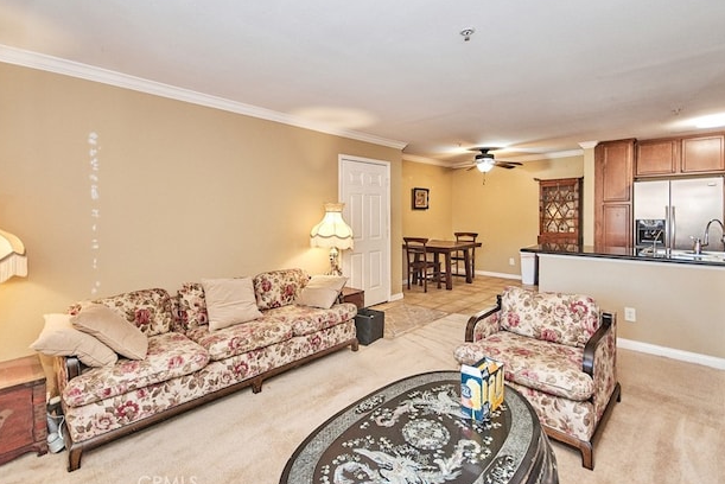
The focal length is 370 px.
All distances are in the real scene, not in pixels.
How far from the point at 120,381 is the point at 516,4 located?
3.12 meters

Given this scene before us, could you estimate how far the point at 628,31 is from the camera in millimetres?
2258

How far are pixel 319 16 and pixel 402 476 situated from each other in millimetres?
2275

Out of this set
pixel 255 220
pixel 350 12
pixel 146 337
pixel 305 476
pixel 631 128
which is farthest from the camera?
pixel 631 128

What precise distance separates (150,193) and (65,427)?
5.98 feet

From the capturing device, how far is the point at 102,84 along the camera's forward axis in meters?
2.94

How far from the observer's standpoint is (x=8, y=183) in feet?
8.46

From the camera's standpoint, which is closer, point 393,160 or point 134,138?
point 134,138

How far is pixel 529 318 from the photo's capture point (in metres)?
2.78

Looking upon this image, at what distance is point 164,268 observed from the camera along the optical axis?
10.9 feet

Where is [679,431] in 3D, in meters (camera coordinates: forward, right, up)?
(2.33, 2.02, -1.20)

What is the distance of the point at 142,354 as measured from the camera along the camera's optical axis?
8.00ft

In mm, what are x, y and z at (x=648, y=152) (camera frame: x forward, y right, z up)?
(5348, 4187, 1313)

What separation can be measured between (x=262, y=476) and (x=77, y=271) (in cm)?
214

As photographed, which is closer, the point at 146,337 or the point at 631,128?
the point at 146,337

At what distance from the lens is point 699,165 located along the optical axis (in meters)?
4.97

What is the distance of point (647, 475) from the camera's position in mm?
1950

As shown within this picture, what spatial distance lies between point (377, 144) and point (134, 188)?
10.8ft

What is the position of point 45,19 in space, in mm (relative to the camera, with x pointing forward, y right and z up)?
(2153, -1836, 1290)

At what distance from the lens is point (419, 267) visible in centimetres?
683

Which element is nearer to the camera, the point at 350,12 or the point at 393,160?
the point at 350,12

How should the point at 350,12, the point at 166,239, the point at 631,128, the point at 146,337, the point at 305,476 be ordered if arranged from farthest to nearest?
the point at 631,128 > the point at 166,239 > the point at 146,337 > the point at 350,12 > the point at 305,476

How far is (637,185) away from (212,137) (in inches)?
224
